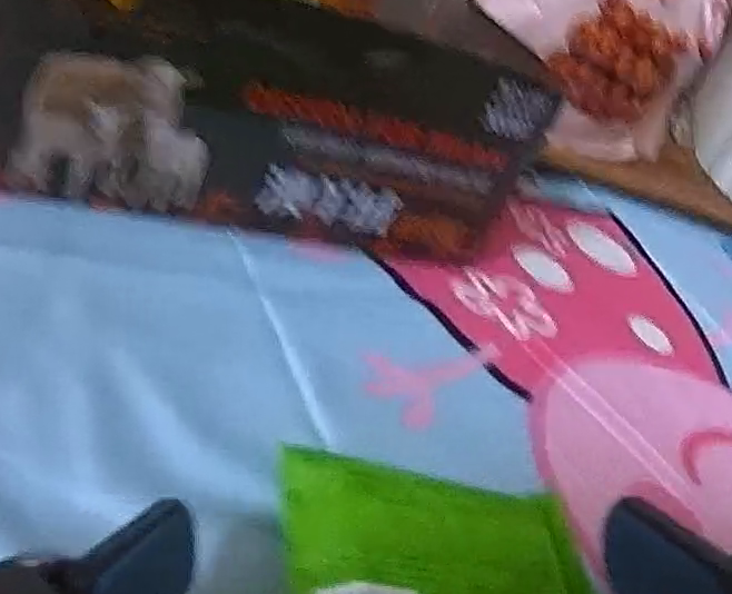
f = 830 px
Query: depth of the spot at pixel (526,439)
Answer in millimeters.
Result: About 251mm.
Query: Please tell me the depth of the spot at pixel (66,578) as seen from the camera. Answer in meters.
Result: Depth: 0.099m.
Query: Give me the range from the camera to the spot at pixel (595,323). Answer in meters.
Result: 0.334m.
